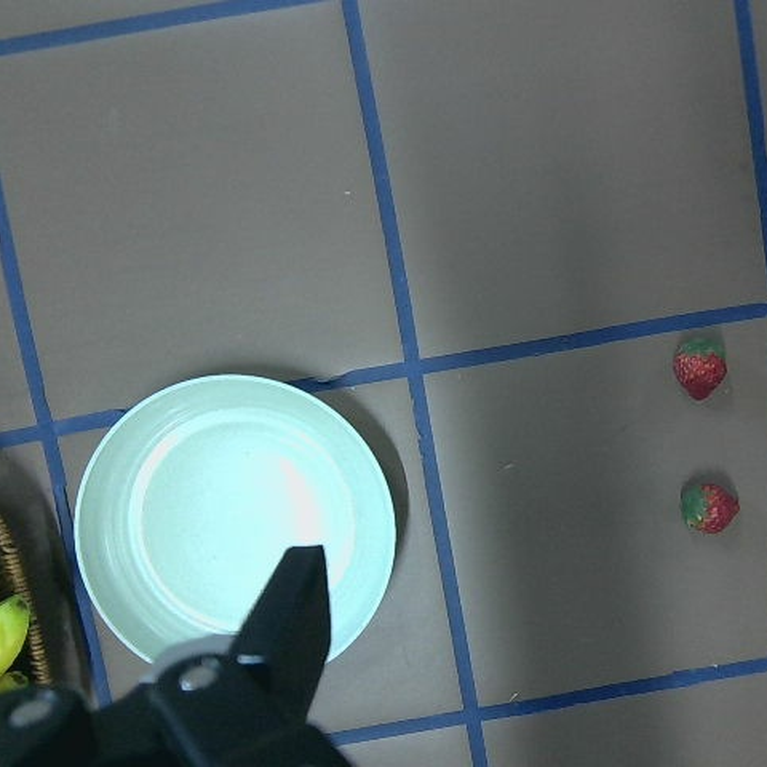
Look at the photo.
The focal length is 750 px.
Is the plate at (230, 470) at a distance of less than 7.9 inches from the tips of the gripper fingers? no
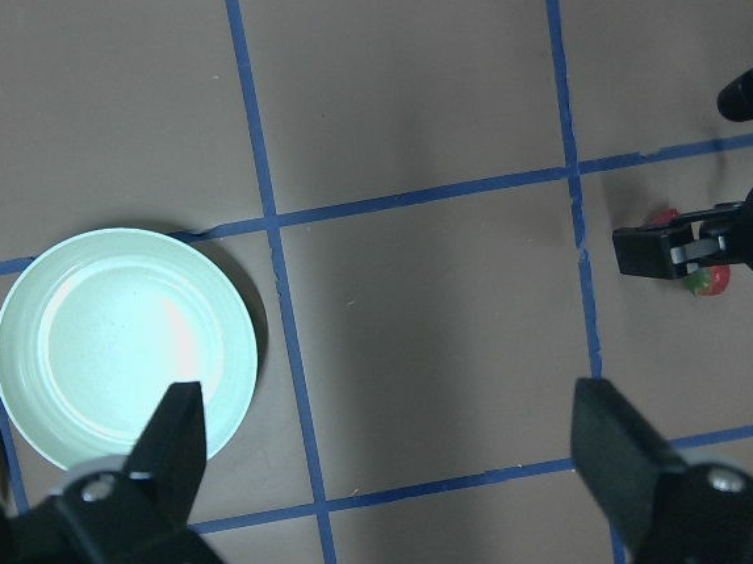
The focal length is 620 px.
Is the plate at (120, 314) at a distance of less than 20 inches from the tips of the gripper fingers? yes
